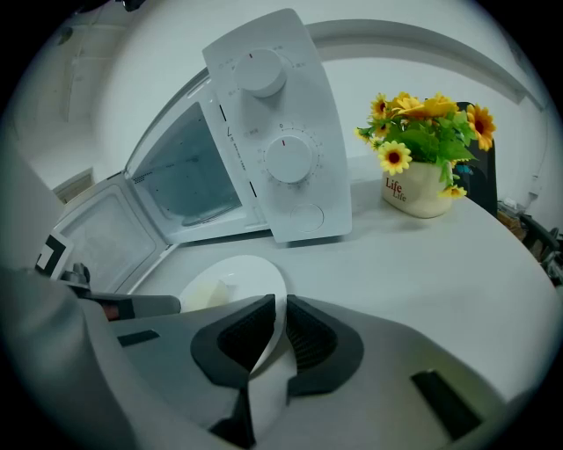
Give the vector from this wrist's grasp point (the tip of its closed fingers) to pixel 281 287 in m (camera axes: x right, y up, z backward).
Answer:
(0.007, -0.006, -0.018)

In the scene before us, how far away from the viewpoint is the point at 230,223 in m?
0.22

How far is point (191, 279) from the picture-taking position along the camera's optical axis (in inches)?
7.48

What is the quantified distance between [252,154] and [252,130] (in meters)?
0.02

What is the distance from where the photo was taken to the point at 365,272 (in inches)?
4.60

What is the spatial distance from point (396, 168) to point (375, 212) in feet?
0.30

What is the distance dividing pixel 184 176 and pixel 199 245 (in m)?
0.28

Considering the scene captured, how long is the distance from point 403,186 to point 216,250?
0.33 metres

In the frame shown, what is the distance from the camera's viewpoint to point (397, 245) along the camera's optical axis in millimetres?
125

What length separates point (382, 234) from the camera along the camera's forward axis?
5.80 inches

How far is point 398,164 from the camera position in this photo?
10.8 cm

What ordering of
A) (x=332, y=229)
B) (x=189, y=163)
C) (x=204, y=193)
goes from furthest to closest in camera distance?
(x=204, y=193), (x=189, y=163), (x=332, y=229)

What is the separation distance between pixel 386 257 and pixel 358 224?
6.8cm

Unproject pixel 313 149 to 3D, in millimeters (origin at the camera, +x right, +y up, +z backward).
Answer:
(27, 66, -101)

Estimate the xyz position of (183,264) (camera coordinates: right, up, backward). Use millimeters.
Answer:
(-205, -76, -237)

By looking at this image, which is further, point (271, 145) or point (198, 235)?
point (198, 235)

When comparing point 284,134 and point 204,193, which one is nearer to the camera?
point 284,134

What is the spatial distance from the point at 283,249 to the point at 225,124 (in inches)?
7.02

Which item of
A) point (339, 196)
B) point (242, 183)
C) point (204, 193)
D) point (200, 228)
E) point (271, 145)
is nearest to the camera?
point (271, 145)

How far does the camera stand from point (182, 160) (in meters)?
0.35

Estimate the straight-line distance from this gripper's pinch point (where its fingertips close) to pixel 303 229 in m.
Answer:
0.07

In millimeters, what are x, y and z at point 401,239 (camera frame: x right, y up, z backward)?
(145, -14, -128)

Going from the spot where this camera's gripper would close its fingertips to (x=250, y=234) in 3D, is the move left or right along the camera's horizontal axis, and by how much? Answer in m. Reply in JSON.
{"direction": "left", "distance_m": 0.053}

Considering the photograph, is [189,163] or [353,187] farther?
[189,163]

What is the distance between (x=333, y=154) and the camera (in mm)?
100

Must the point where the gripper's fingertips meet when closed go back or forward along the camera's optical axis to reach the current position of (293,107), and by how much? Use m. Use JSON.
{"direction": "back", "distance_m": 0.022}

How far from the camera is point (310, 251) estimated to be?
6.53 inches
